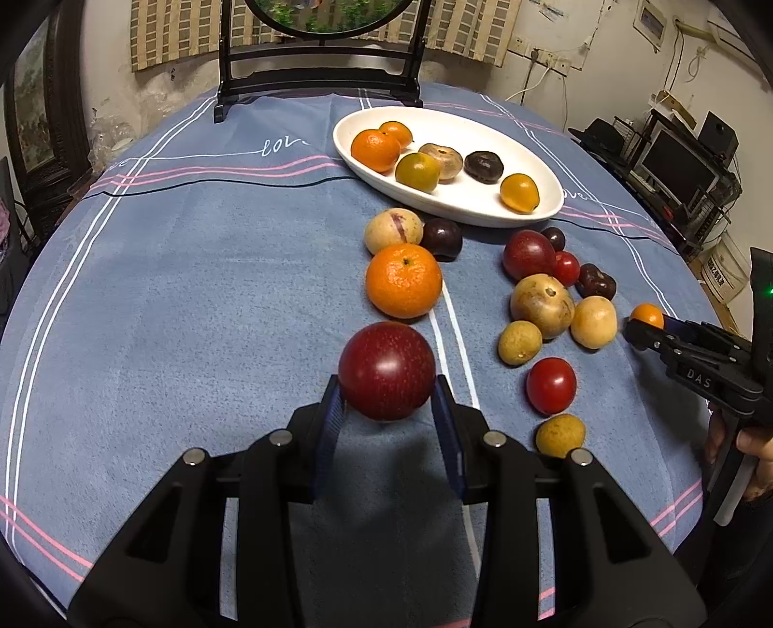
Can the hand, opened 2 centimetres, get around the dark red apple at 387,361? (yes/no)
No
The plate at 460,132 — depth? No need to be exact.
Around 35 centimetres
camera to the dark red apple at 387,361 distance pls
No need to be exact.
Around 10 centimetres
